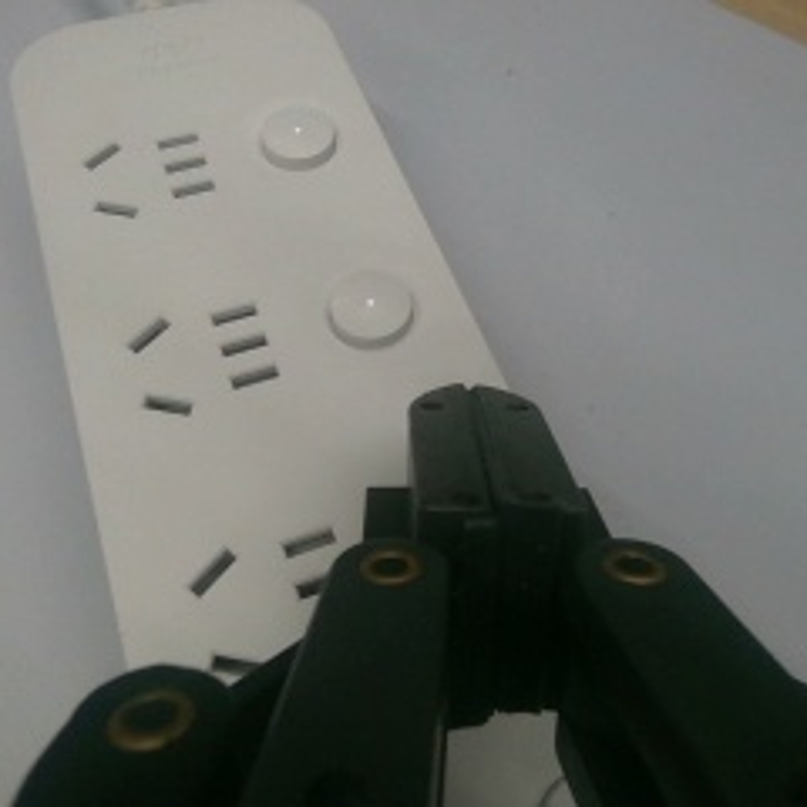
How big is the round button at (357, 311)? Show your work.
True span ≈ 1.4 cm
Opposite edges: (327, 311), (411, 311)
Apparent span = 411 - 327 = 84 px
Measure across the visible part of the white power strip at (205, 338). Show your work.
True span ≈ 6.5 cm
Opposite edges: (69, 367), (455, 288)
Apparent span = √((455 - 69)² + (367 - 288)²) = 394 px
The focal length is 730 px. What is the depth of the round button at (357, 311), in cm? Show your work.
Distance from the camera = focal length · true span / apparent span = 730 · 1.4 / 84 = 12.2 cm
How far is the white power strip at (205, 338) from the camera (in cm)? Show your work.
Distance from the camera = focal length · true span / apparent span = 730 · 6.5 / 394 = 12.0 cm
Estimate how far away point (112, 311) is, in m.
0.12
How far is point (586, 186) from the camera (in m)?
0.18
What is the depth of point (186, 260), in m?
0.13
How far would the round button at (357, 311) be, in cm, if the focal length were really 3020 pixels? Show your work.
Distance from the camera = focal length · true span / apparent span = 3020 · 1.4 / 84 = 50.3 cm
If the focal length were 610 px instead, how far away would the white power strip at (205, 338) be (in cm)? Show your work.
Distance from the camera = focal length · true span / apparent span = 610 · 6.5 / 394 = 10.1 cm
